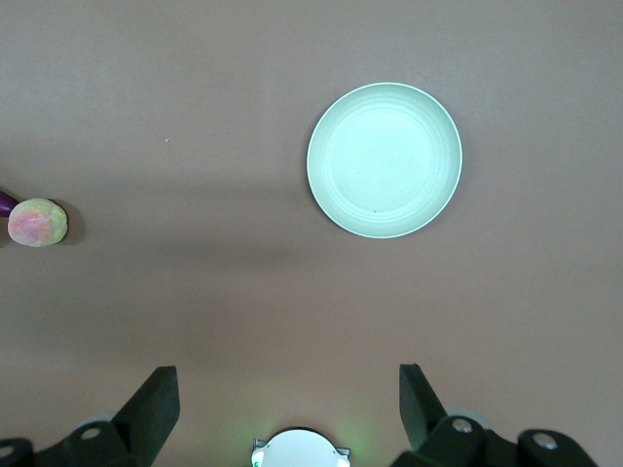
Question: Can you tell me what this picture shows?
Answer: A pale green round plate sits on a plain greyish surface, with a round pink-and-yellow-green fruit-like object and a bit of something purple at the left, and dark gripper fingers and a white rounded device at the bottom.

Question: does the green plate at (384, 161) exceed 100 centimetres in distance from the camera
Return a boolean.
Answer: False

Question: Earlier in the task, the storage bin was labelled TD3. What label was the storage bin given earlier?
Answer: TD3

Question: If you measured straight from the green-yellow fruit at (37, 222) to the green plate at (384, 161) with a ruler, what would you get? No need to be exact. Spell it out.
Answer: Fifty-four centimetres.

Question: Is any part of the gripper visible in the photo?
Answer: Yes, its dark fingers show along the bottom edge.

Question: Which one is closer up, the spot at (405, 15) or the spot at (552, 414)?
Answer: The spot at (405, 15).

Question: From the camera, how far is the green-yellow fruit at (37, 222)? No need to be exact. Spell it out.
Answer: Fifty-seven centimetres.

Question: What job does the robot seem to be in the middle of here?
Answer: Possibly moving items on a tabletop

